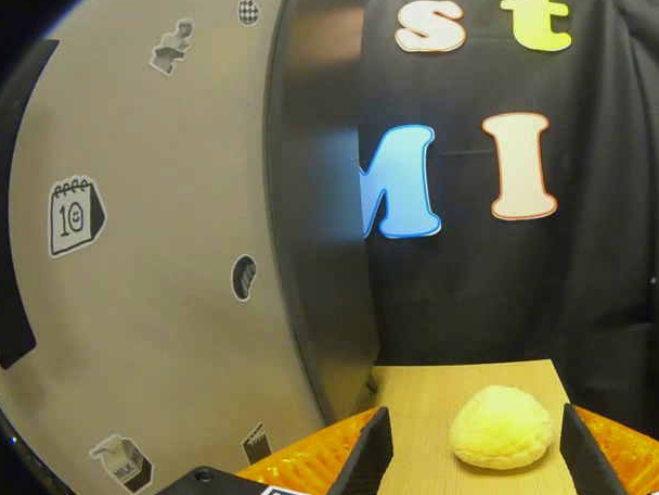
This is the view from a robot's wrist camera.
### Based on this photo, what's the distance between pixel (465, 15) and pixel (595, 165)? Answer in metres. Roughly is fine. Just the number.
0.63

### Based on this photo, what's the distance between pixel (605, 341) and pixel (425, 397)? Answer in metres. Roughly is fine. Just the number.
0.53

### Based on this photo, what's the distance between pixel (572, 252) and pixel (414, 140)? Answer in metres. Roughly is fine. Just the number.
0.53

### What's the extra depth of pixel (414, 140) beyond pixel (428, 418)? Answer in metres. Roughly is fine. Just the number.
0.21

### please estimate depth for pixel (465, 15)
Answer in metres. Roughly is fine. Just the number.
0.74

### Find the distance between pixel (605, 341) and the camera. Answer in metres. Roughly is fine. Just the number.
0.67

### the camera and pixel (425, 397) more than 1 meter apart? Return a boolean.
false

